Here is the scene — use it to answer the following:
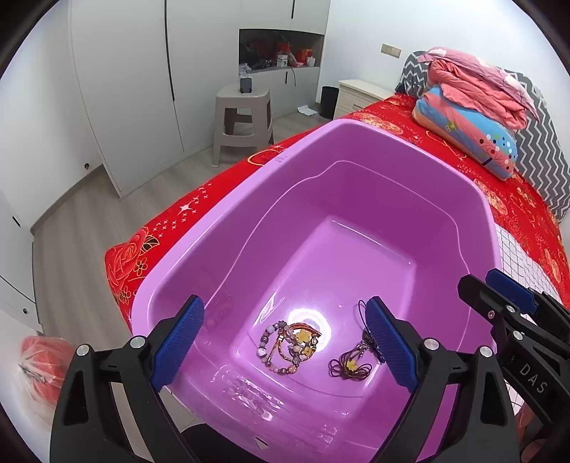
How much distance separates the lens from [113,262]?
341mm

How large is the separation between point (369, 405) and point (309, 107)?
242.3cm

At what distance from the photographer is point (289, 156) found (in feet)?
0.664

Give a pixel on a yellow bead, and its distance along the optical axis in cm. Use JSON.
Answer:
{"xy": [351, 365], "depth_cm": 25.1}

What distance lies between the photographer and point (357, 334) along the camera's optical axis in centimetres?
28.0

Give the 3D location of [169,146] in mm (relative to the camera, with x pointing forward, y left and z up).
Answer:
(1179, 747, 589)

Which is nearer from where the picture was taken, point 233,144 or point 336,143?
point 336,143

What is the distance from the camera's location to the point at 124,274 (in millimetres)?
316

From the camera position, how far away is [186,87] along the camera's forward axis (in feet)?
3.236

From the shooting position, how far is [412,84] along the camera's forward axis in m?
1.160

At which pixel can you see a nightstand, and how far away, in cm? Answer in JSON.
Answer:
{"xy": [360, 94], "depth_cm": 136.5}

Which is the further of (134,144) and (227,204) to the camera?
(134,144)

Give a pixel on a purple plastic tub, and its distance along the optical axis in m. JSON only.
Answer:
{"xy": [321, 150], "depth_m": 0.254}

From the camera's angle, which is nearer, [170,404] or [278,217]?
[278,217]

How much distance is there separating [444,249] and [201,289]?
328 mm

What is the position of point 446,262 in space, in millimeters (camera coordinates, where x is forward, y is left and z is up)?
(250, -232, -35)

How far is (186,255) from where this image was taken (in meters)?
0.131

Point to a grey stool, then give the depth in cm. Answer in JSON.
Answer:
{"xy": [244, 118], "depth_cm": 126.3}

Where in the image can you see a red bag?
(43, 374)

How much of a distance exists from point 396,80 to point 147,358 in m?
2.199

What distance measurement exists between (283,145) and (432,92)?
852 mm

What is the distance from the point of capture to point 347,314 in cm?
29.9
